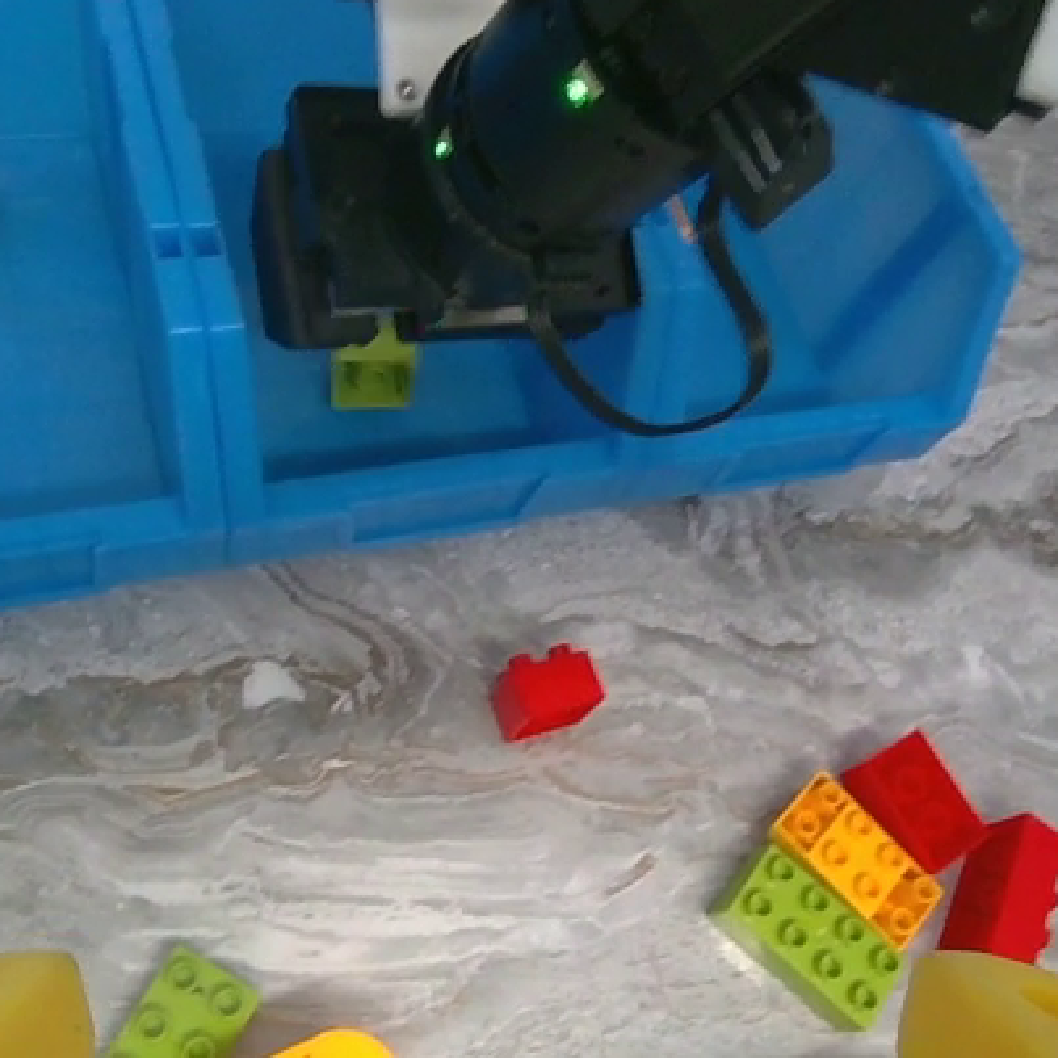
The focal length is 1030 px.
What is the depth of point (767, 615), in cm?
43.3
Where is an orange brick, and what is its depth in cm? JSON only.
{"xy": [865, 851], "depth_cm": 37.9}
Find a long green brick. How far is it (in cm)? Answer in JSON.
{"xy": [166, 1056], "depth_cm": 31.0}
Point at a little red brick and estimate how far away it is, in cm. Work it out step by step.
Position in the image: (547, 691)
Endpoints: (492, 708), (599, 672)
Apparent span = √((599 - 492)² + (708 - 672)²) = 113 px
Actual span ≈ 4.1 cm
Distance from the camera = focal length · actual span / apparent span = 1030 · 4.1 / 113 = 37.4 cm
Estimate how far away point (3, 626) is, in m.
0.358
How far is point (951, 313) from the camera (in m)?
0.408
